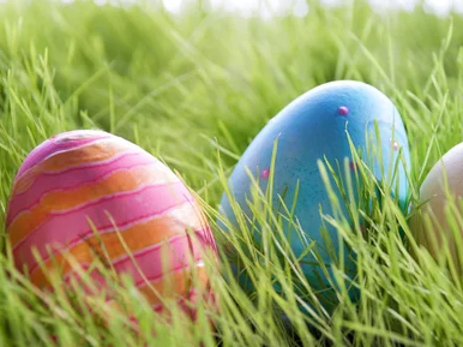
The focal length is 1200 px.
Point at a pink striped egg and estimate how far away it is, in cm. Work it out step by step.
Location: (107, 221)
Edges: (13, 180), (203, 262)
Size in the image = √((203 - 13)² + (262 - 180)²) = 207 px
Actual size ≈ 4.6 cm
Depth = focal length · actual size / size in the image = 1200 · 4.6 / 207 = 26.7 cm
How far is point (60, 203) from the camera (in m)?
0.266
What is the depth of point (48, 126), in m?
0.332
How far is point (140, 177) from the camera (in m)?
0.274
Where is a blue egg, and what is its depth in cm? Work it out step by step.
Location: (304, 179)
Edges: (251, 289), (366, 85)
Size in the image = √((366 - 251)² + (289 - 85)²) = 234 px
Actual size ≈ 5.7 cm
Depth = focal length · actual size / size in the image = 1200 · 5.7 / 234 = 29.2 cm
